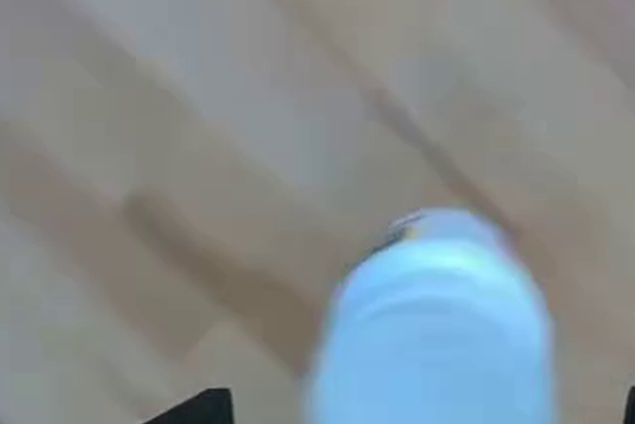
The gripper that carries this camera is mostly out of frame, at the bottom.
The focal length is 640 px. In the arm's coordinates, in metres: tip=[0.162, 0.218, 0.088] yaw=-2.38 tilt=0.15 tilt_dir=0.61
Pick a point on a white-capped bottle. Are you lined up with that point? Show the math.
White-capped bottle: pixel (434, 389)
Where the gripper would land: (446, 415)
Offset right in the image ≈ -0.002 m
Offset up in the image ≈ 0.004 m
Image right, in the arm's axes = (cos(yaw), sin(yaw)) = (cos(-2.38), sin(-2.38)) = (-0.724, -0.690)
Image up, in the arm's axes = (-sin(yaw), cos(yaw)) = (0.690, -0.724)
Move = offset right × image right + offset up × image up = -0.002 × (-0.724, -0.690) + 0.004 × (0.690, -0.724) = (0.004, -0.002) m
Goal = tip + move = (0.162, 0.218) + (0.004, -0.002) = (0.166, 0.216) m
Distance to move = √(0.004² + (-0.002)²) = 0.004 m
Lined up (within 0.02 m)? 0.004 < 0.02, so yes
